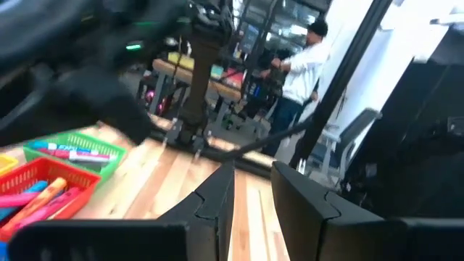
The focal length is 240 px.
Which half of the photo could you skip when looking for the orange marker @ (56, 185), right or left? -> Right
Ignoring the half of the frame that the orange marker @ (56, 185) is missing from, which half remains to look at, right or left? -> Left
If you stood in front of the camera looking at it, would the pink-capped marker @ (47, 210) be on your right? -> Yes
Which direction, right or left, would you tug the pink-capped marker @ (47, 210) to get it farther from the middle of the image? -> Left
